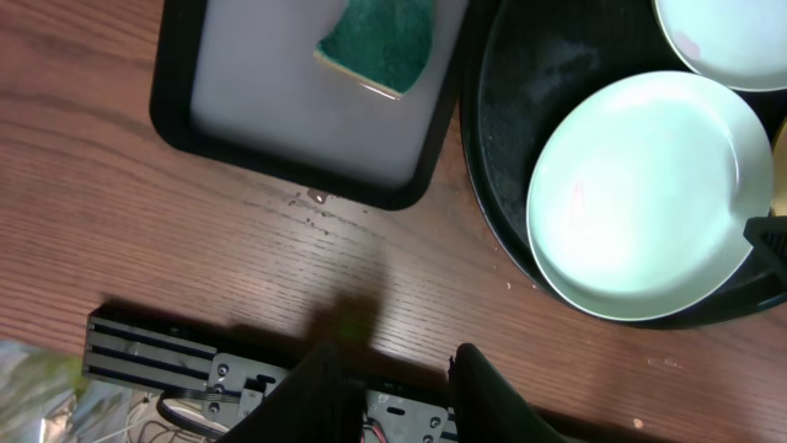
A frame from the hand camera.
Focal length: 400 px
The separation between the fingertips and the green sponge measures 21.3 cm.
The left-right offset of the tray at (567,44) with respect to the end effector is 12.1 cm to the right.
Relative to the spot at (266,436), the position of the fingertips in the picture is higher.
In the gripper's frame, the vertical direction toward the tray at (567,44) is up.
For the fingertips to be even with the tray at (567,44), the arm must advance 23.7 cm.
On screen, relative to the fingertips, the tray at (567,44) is higher.
